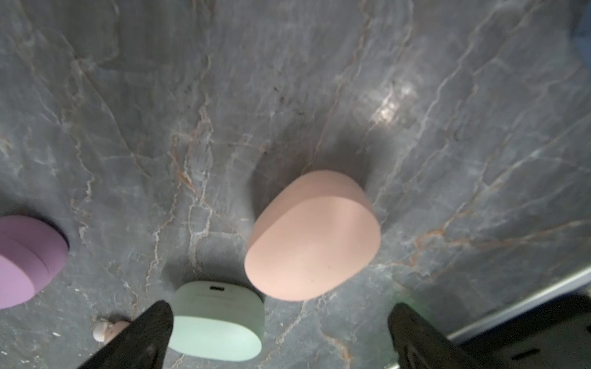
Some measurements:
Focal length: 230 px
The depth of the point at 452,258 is 121 millimeters.
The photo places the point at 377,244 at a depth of 85 millimeters.
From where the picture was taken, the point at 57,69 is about 80 millimeters away.
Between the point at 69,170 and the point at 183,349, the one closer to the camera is the point at 69,170.
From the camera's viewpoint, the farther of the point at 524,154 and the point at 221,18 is the point at 524,154.
